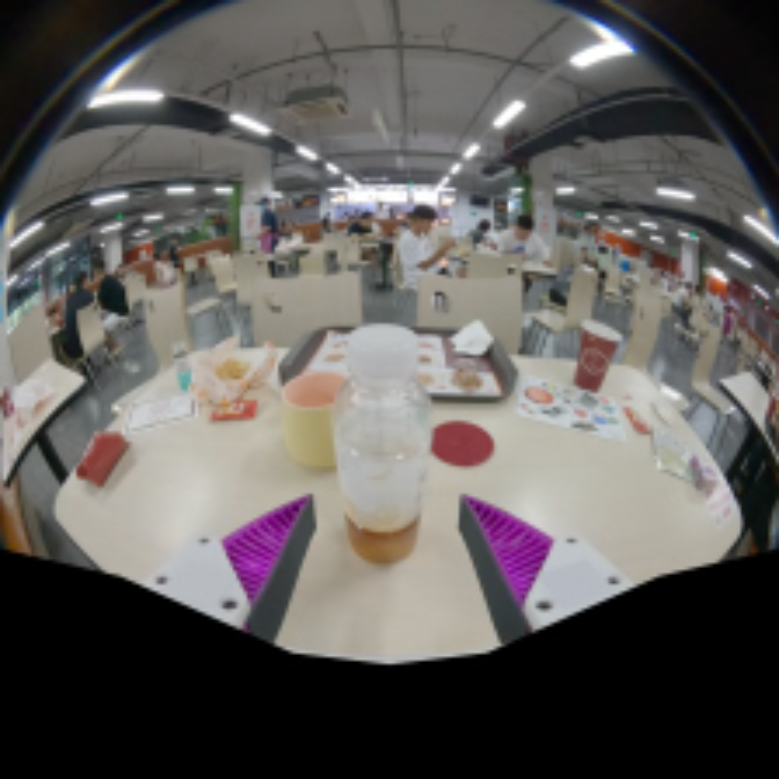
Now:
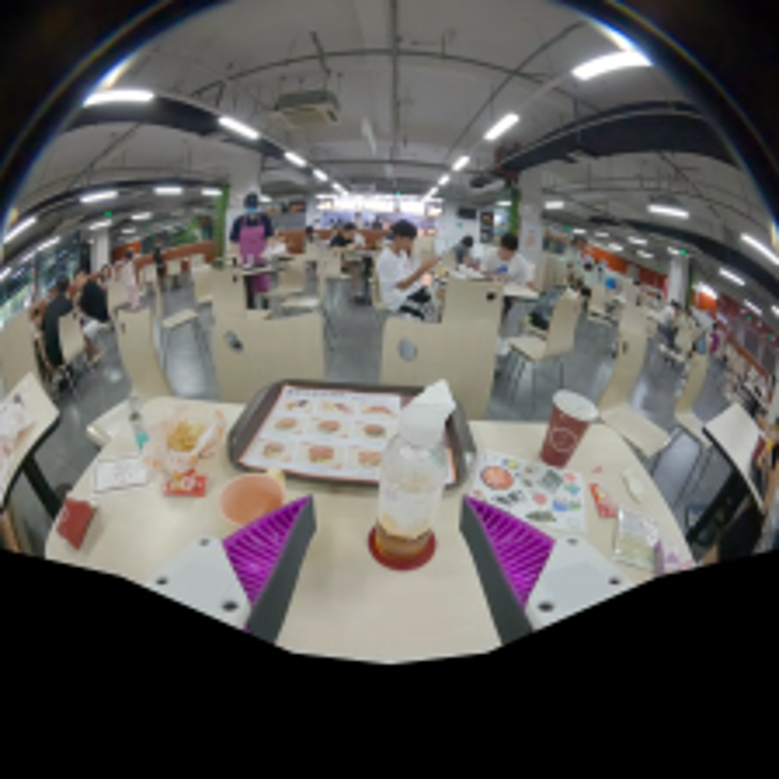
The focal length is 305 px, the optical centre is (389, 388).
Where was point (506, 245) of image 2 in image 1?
[521, 224]
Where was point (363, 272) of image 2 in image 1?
[382, 260]
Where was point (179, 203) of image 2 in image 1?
[190, 203]
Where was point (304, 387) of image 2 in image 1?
[347, 332]
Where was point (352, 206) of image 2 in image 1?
[366, 199]
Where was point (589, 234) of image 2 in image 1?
[601, 219]
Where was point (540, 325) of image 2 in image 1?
[559, 301]
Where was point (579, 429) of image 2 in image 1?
[608, 350]
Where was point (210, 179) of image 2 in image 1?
[222, 176]
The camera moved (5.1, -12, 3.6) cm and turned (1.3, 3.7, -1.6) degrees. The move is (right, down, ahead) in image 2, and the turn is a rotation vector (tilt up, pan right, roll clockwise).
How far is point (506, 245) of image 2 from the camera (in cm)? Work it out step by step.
In image 1: (521, 224)
Lens distortion: too large to triangulate
Depth by eye ≈ 251.2 cm
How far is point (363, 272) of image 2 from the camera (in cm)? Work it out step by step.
In image 1: (382, 260)
Lens distortion: too large to triangulate
Depth by eye ≈ 457.2 cm
